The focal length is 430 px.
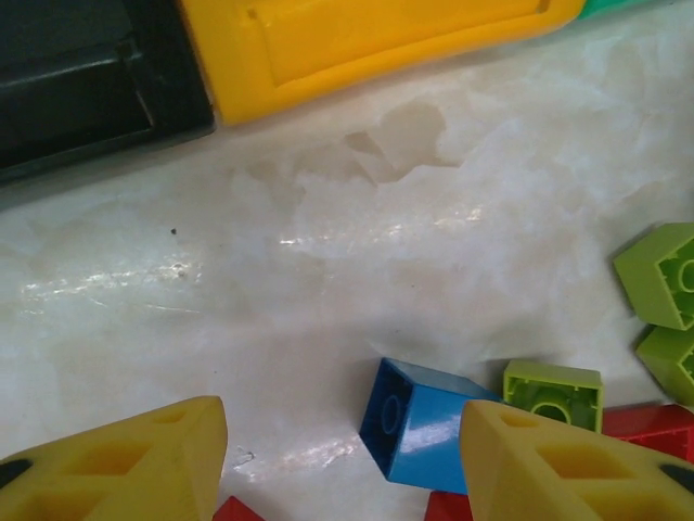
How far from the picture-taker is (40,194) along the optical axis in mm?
133

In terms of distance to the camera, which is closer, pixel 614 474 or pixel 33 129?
pixel 614 474

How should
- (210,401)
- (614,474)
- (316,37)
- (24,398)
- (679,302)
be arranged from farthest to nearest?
(679,302) → (24,398) → (316,37) → (210,401) → (614,474)

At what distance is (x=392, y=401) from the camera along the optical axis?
0.490 feet

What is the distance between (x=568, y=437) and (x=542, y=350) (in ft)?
0.381

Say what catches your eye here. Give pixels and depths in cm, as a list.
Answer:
- containers (358, 37): 11.3 cm

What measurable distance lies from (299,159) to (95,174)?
0.218 ft

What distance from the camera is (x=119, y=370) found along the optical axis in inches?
5.56

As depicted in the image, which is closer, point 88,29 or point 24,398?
point 88,29

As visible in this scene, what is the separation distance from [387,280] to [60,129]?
11.1 centimetres

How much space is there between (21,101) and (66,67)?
0.013m

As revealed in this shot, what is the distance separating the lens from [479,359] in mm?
172

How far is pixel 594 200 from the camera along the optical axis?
0.180 metres

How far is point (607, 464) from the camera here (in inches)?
2.62

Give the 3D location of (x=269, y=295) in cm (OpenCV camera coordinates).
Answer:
(-2.5, 1.1, 15.1)

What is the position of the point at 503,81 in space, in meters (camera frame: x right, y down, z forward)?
(0.065, -0.072, 0.167)

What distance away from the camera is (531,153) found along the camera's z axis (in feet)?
0.564

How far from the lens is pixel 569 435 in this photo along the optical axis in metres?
0.073
